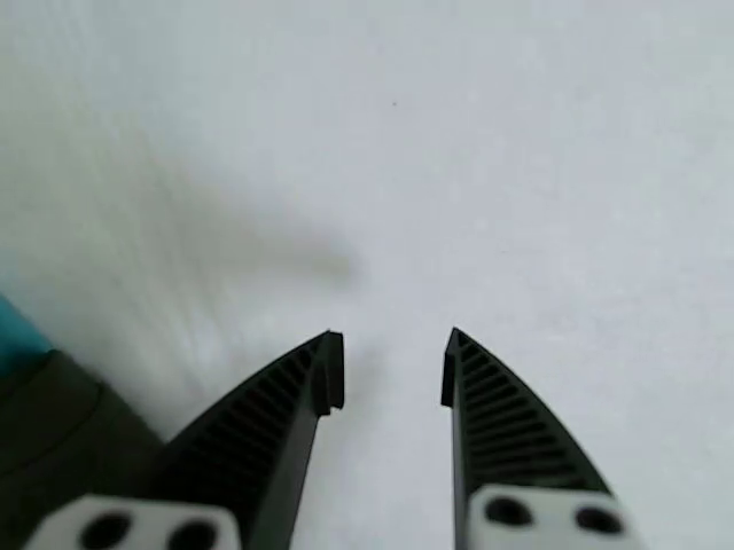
Query: How far is point 294,287 away from the black cloth at 52,418 in m? No need to be exact. Return JSON.
Result: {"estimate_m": 0.08}
Query: Which one is less deep in the scene, point 379,450 or point 702,116? Return JSON.
Result: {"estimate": "point 702,116"}
Query: So how far is point 102,448 from point 532,144 in m? No need to be exact. Return JSON.
Result: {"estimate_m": 0.14}
Query: Compared to point 499,23, how much farther from the lens is point 294,287 in m? No need to be exact. Return JSON.
Result: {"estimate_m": 0.03}
Query: What's the as-the-crow-flies distance from point 499,23 to point 107,511 in m? No need to be exact. Return JSON.
Result: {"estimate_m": 0.12}
Query: Of the two, point 102,448 and point 107,511, which one is farther back? Return JSON.
Result: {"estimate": "point 102,448"}
